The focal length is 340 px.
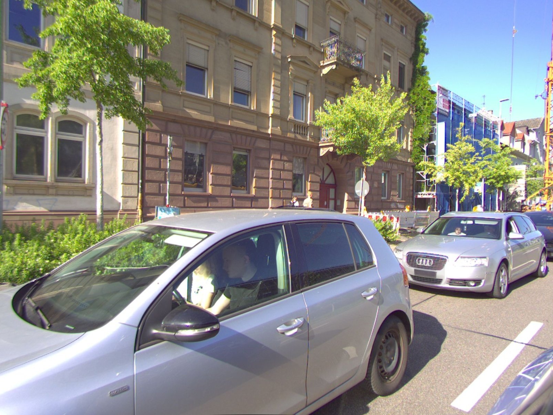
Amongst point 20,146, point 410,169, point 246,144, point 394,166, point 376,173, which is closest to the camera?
point 20,146

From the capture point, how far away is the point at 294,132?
1671 cm

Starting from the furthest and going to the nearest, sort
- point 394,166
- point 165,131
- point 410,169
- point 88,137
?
point 410,169, point 394,166, point 165,131, point 88,137

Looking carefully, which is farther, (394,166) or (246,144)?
(394,166)

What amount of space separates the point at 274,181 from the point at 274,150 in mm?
1357

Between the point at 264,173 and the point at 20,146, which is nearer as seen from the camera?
the point at 20,146

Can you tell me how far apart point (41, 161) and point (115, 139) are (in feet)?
7.35

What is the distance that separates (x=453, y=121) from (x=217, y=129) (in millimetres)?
20868

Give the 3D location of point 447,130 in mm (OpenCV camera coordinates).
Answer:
(11939, -5217, 24848)

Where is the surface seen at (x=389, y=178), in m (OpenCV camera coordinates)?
(7.65, -1.91, 23.87)

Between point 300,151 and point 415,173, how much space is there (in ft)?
42.3

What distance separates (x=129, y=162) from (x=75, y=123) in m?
1.96

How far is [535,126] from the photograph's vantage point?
55014 mm

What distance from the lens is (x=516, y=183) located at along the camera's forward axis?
3216 cm

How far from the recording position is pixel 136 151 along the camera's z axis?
37.4 ft

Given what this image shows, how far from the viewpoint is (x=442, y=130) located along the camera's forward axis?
2502 centimetres

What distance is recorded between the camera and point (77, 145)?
1037 centimetres

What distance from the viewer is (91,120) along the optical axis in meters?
10.4

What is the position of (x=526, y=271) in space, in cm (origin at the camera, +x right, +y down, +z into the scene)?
(489, 122, 709)

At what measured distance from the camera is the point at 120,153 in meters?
11.1

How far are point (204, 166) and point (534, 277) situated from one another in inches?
419

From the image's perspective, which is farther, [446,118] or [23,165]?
[446,118]

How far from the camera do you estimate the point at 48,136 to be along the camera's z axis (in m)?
9.70
